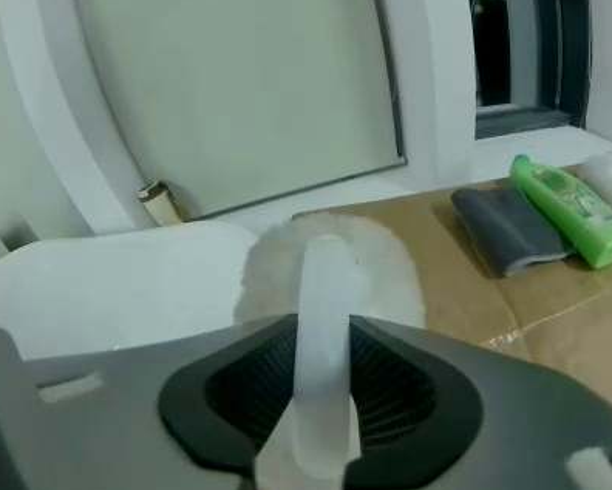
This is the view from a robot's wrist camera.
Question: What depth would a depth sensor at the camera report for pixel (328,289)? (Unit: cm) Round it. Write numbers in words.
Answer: Eleven centimetres.

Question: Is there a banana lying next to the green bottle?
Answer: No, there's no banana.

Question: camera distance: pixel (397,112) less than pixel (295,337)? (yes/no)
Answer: No.

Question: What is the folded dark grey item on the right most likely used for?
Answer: Wiping or cleaning things

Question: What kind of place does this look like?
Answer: It looks like a ledge beside a window, partly covered with brown cardboard-like sheeting.

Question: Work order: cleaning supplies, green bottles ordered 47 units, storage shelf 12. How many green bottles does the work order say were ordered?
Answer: 47 units

